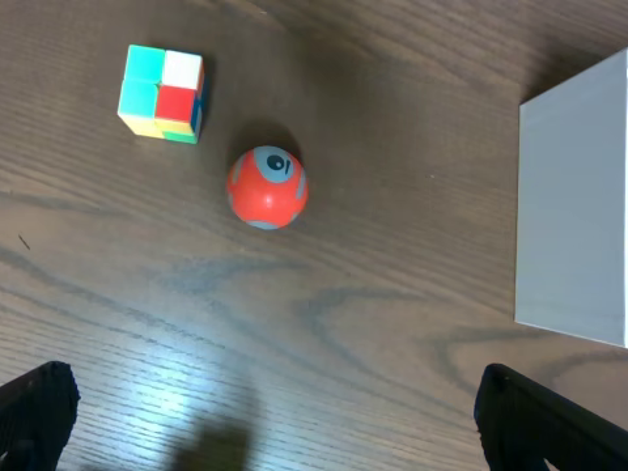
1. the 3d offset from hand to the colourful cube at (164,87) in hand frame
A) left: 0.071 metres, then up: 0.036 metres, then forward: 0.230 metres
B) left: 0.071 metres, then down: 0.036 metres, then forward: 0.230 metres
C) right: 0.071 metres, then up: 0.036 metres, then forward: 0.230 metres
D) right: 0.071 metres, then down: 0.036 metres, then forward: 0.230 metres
A
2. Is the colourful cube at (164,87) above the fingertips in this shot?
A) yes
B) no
A
